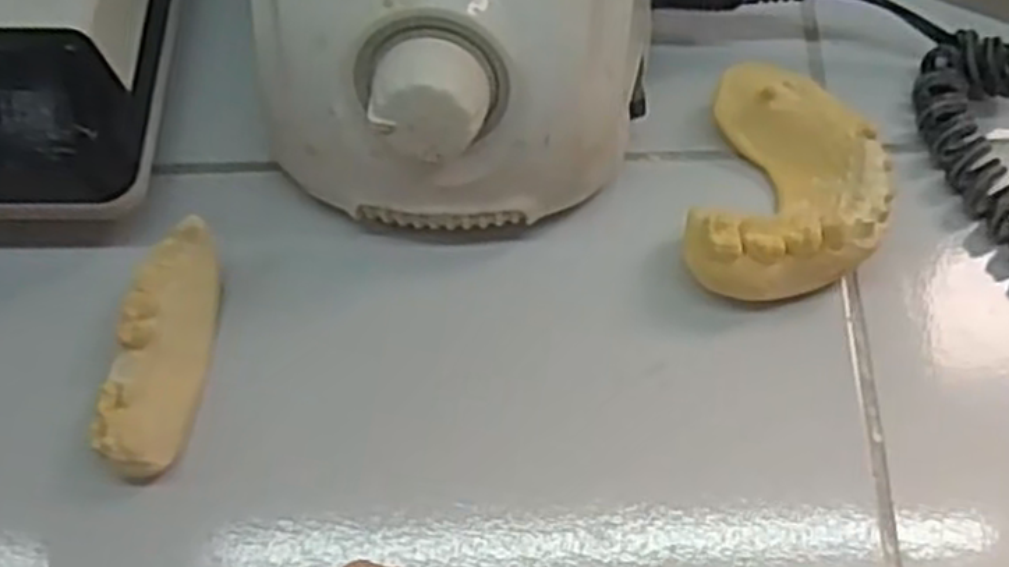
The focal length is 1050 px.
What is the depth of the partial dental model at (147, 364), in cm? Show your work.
Opposite edges: (197, 217), (128, 481)
Actual size: about 7.2 cm
Apparent size = sqrt((197 - 128)^2 + (481 - 217)^2) = 273 px
Depth = focal length * actual size / apparent size = 1050 * 7.2 / 273 = 27.7 cm
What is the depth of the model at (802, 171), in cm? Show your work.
Opposite edges: (762, 63), (762, 305)
Actual size: about 6.8 cm
Apparent size = 305 - 63 = 242 px
Depth = focal length * actual size / apparent size = 1050 * 6.8 / 242 = 29.5 cm
